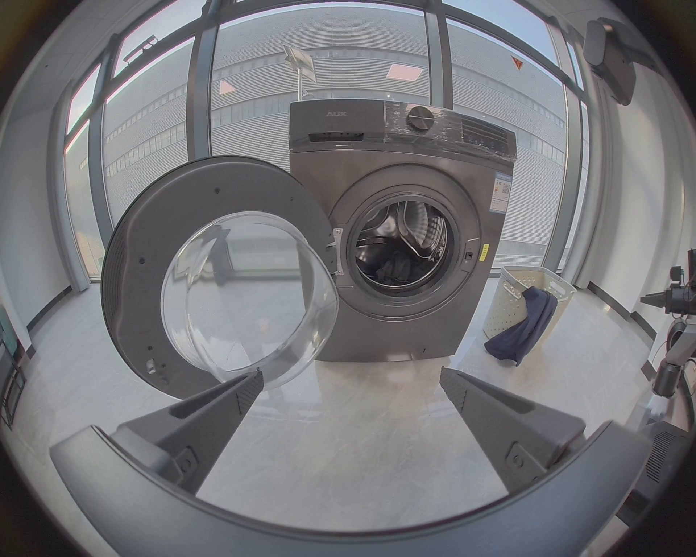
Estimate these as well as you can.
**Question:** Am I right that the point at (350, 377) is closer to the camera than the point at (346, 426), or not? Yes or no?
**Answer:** no

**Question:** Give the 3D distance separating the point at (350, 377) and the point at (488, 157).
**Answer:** 819mm

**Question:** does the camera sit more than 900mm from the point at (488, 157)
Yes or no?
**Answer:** no

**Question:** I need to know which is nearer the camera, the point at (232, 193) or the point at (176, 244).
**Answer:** the point at (176, 244)

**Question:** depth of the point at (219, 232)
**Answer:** 226mm

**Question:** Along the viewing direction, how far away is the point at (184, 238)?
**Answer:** 189mm

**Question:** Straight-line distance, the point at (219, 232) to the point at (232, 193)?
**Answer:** 58mm

